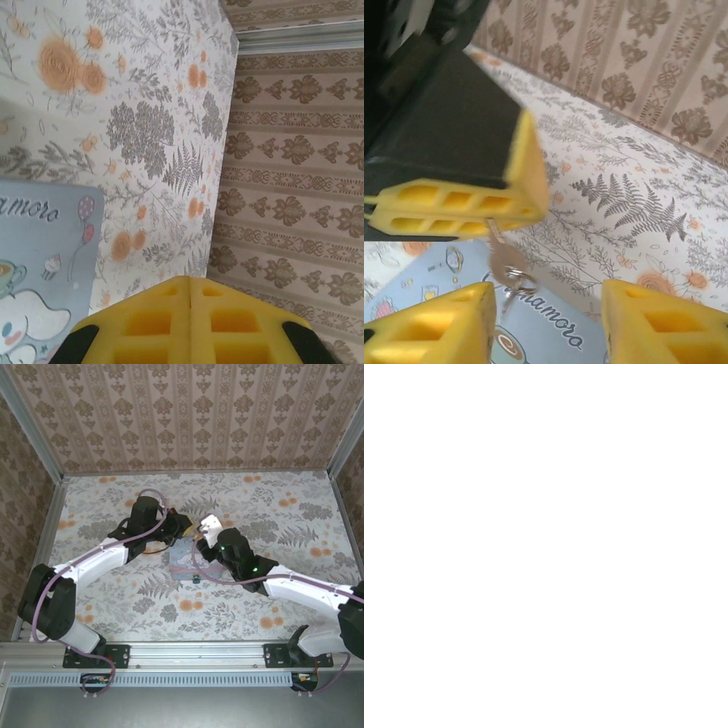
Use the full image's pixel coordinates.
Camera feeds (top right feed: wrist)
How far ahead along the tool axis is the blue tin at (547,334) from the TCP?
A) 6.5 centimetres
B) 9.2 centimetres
A
